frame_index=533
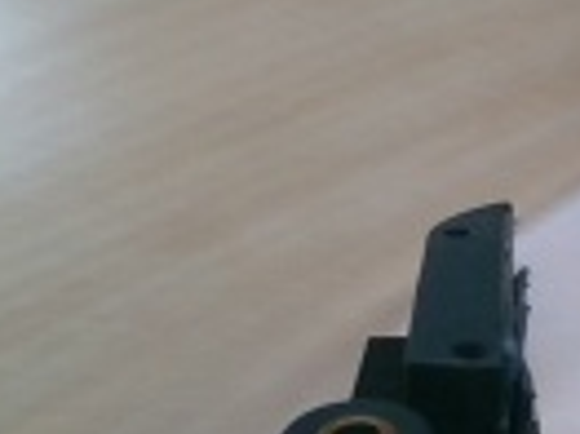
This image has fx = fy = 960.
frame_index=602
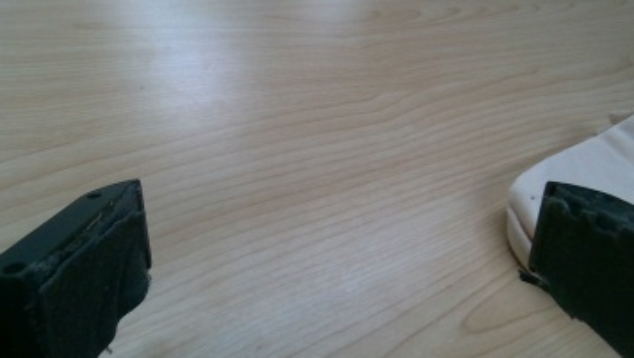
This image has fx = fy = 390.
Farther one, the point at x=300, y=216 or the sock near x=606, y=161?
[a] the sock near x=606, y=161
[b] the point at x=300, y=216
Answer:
[a]
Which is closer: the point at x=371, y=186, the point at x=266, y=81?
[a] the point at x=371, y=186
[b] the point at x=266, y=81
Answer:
[a]
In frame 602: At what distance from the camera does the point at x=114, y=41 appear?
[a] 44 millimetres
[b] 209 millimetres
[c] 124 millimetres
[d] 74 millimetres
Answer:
[b]
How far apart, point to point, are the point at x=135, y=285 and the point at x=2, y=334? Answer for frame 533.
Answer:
21 millimetres
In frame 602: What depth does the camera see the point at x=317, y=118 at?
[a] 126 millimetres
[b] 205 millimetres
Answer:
[b]
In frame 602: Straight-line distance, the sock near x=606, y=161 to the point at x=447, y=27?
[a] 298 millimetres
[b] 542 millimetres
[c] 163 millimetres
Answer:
[c]
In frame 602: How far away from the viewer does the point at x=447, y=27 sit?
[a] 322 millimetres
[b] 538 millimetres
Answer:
[a]
